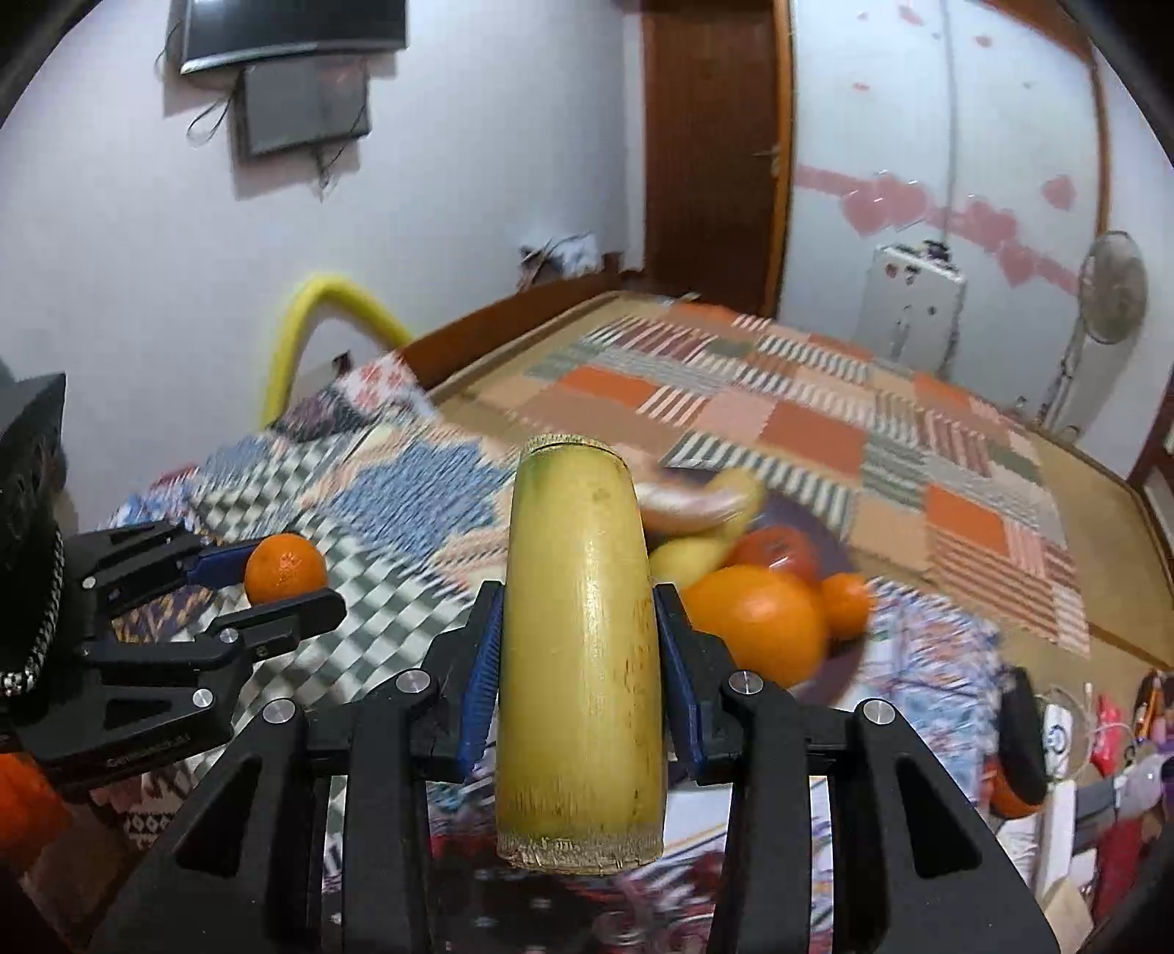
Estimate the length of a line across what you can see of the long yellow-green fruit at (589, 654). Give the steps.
True size ≈ 3.3 cm
Opposite edges: (502, 652), (658, 656)
Apparent size = √((658 - 502)² + (656 - 652)²) = 156 px
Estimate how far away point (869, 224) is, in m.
1.327
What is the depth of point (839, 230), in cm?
142.2
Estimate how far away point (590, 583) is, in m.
0.096
